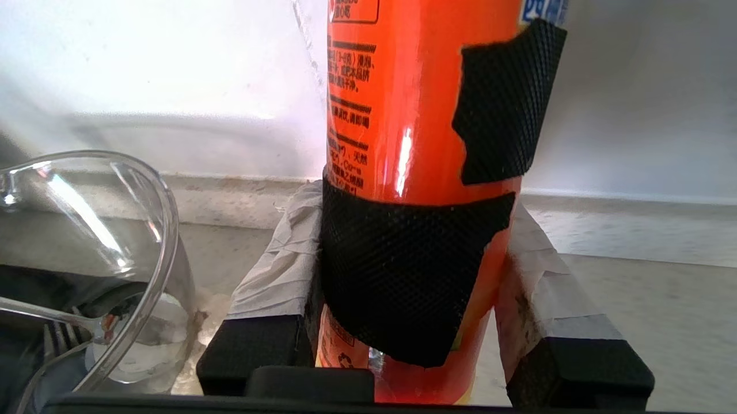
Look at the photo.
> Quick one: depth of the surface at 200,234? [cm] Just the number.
30.5
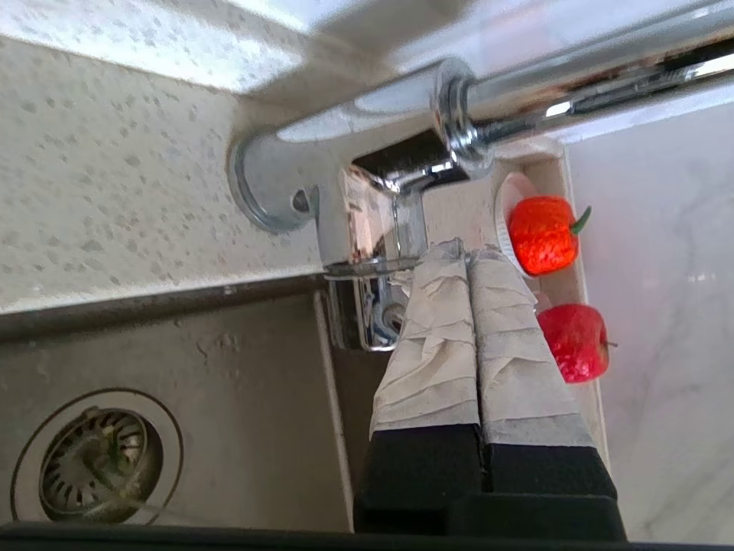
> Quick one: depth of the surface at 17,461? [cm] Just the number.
33.8
